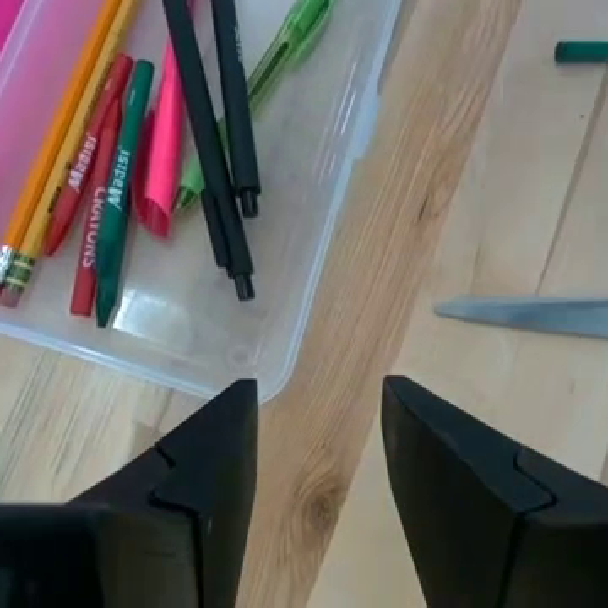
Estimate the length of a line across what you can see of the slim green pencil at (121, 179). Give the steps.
Physical size ≈ 10.6 cm
Endpoints: (99, 324), (140, 61)
Apparent size = √((140 − 99)² + (324 − 61)²) = 266 px
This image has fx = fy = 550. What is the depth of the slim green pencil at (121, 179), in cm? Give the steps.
Depth = focal length × physical size / apparent size = 550 × 10.6 / 266 = 21.9 cm
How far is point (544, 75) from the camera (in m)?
0.237
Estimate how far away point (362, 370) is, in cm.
21.4
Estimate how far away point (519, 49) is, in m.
0.239
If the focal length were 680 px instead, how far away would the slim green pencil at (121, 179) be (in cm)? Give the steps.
Depth = focal length × physical size / apparent size = 680 × 10.6 / 266 = 27.1 cm
